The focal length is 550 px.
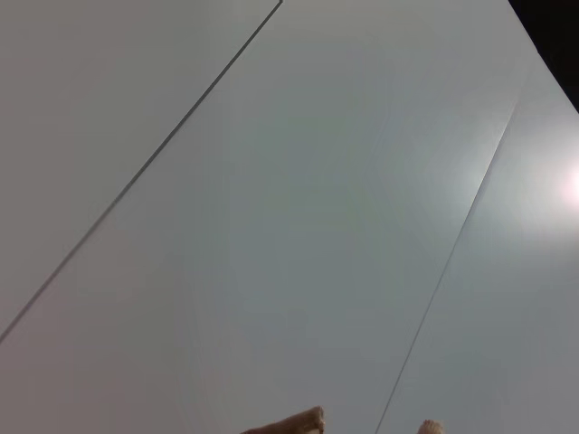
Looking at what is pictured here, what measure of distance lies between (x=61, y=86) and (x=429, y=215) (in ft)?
1.580

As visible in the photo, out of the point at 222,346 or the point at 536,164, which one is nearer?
the point at 222,346

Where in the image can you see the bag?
(289, 423)

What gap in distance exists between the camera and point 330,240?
24.71 inches

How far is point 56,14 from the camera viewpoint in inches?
18.74

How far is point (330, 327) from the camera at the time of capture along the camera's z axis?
0.613 metres

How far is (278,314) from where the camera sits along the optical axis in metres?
0.572

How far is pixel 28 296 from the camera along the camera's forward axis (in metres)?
0.437

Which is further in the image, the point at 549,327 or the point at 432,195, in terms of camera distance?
the point at 549,327

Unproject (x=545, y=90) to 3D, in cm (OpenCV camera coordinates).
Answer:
(46.1, -22.7, 97.9)

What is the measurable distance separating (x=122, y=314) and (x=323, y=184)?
0.270m

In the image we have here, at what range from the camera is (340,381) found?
0.613 metres

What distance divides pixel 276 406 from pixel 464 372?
31.5 cm

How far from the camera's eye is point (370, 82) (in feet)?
2.299

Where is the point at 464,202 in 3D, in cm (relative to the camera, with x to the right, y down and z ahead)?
(25.9, -2.4, 79.3)

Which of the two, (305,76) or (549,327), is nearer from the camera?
(305,76)

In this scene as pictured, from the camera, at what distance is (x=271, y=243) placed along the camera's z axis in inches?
22.72

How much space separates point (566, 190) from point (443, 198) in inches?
14.06
